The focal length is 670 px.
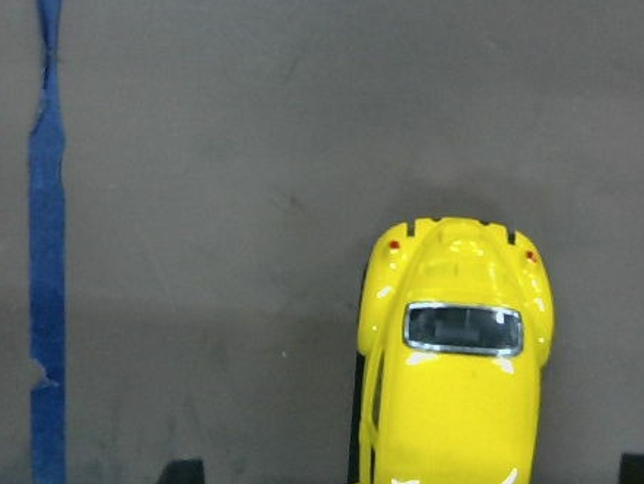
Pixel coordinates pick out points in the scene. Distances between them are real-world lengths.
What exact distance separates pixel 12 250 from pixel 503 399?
0.445 ft

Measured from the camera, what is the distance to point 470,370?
0.135 m

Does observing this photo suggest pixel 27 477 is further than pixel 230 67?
Yes

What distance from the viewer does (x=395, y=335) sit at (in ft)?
0.464

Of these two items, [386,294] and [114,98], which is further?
[114,98]

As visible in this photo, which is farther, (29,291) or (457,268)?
(29,291)

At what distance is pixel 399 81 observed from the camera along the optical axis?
16.9cm

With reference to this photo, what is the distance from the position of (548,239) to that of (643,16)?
0.059m

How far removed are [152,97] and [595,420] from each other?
0.478ft

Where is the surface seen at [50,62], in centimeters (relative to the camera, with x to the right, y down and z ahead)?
(-7.0, -4.6, 17.7)

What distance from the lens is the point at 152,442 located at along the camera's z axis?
0.196 meters

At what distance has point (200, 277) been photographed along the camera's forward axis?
18.5 cm

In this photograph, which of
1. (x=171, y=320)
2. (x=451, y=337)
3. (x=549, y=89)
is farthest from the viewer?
(x=171, y=320)

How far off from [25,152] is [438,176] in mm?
109

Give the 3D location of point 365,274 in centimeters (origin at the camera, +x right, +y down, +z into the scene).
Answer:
(1.1, 0.8, 16.9)

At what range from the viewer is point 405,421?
13.5 centimetres

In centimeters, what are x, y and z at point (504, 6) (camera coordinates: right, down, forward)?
(4.5, -5.8, 16.3)

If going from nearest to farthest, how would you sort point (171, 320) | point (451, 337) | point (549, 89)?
1. point (451, 337)
2. point (549, 89)
3. point (171, 320)

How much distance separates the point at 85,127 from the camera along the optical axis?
181 millimetres

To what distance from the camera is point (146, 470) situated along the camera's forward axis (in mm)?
198

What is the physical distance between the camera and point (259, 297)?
7.25 inches

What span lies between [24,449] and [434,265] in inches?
5.27

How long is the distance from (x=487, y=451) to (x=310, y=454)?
0.235ft
